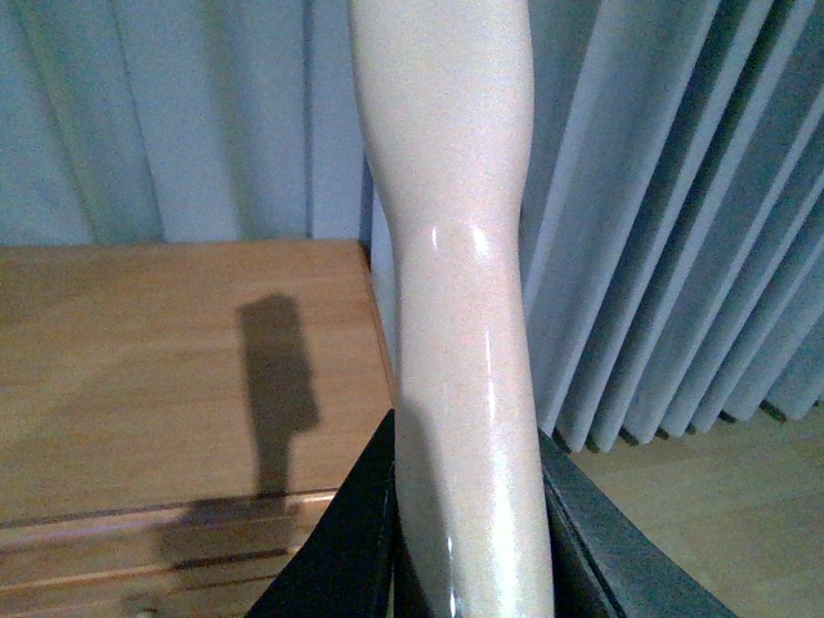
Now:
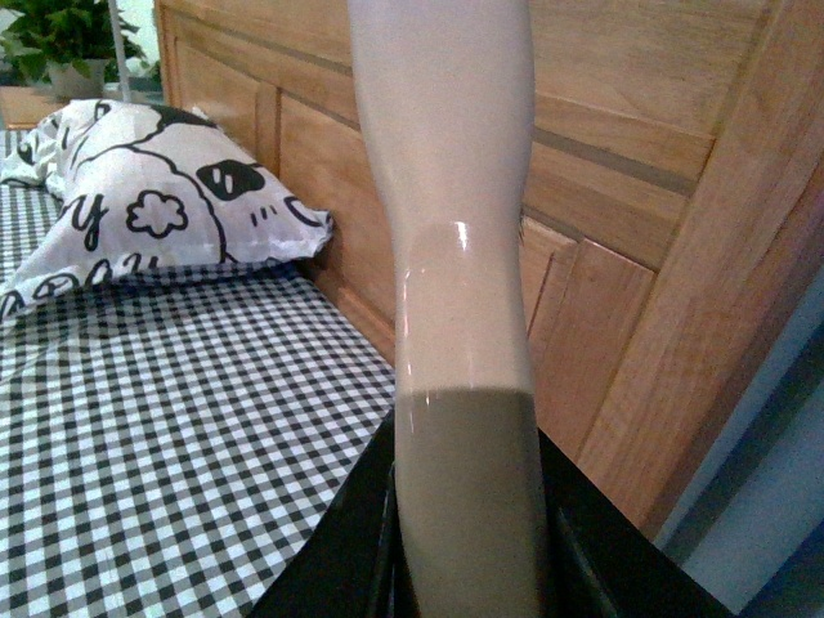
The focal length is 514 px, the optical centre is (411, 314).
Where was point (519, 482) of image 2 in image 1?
on the gripper
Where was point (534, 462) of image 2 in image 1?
on the gripper
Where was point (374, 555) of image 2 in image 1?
on the gripper
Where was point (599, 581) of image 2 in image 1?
on the gripper
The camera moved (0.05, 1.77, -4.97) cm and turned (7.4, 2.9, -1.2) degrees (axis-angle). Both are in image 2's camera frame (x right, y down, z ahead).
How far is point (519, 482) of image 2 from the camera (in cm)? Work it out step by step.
In image 1: it moves with the camera, so can't triangulate
Depth by eye ≈ 7.3 cm
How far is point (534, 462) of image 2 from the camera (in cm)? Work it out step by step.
In image 1: it moves with the camera, so can't triangulate
Depth by eye ≈ 7.9 cm
